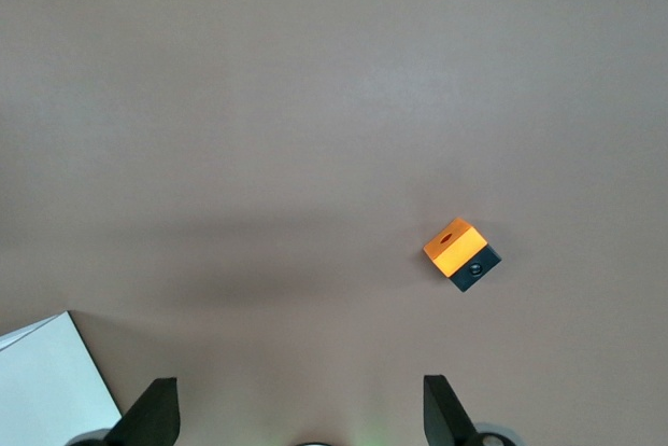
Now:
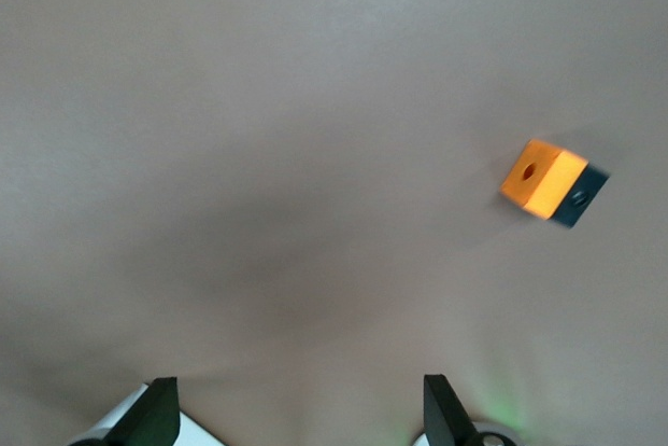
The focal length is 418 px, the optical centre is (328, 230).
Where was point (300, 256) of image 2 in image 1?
[247, 245]
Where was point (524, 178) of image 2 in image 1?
[441, 242]
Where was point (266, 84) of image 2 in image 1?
[272, 100]
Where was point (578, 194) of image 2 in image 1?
[475, 266]
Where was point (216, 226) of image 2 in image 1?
[189, 194]
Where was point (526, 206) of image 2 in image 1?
[434, 261]
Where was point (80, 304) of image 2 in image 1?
[45, 218]
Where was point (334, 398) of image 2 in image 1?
[228, 386]
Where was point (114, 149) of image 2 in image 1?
[135, 102]
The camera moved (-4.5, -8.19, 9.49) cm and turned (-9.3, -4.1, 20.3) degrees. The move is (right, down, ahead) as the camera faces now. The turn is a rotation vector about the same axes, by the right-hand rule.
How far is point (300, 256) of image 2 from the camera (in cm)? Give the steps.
Same point in image 1: (247, 245)
Lens distortion: small
Without the rotation = (247, 245) rotated by (9.3, 4.1, -20.3) degrees = (275, 200)
Parallax in y = 200 - 256 = -56 px
Pixels from centre = 200 - 230 = -30 px
Depth = (focal length * move down - pixels from centre * move ahead) / parallax = (418 * (-8.19) - (-30) * 9.49) / (-56) = (-3423.42 - (-284.7)) / (-56) = -3138.72 / (-56) = 56.0 cm
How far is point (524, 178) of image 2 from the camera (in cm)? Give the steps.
Same point in image 1: (441, 242)
Lens distortion: small
Without the rotation = (441, 242) rotated by (9.3, 4.1, -20.3) degrees = (460, 128)
Parallax in x = 460 - 524 = -64 px
Pixels from centre = 460 - 328 = 132 px
Depth = (focal length * move right - pixels from centre * move ahead) / parallax = (418 * (-4.5) - 132 * 9.49) / (-64) = (-1881 - 1252.68) / (-64) = -3133.68 / (-64) = 49.0 cm
